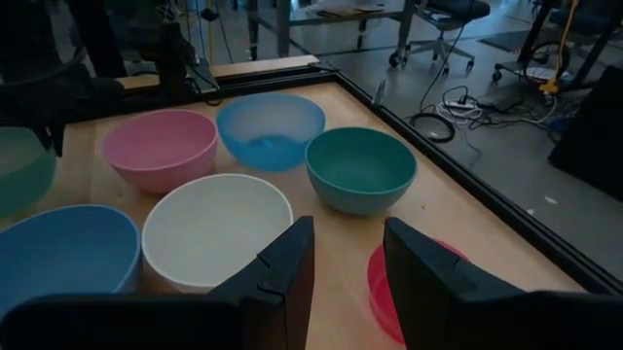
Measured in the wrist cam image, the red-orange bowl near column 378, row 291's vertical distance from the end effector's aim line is 18.6 centimetres down.
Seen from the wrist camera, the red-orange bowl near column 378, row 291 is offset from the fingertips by 6.0 centimetres to the right.
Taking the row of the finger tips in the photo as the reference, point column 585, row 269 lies below it.
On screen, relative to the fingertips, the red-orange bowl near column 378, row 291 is lower.
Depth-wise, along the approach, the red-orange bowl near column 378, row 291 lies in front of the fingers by 18.6 centimetres.
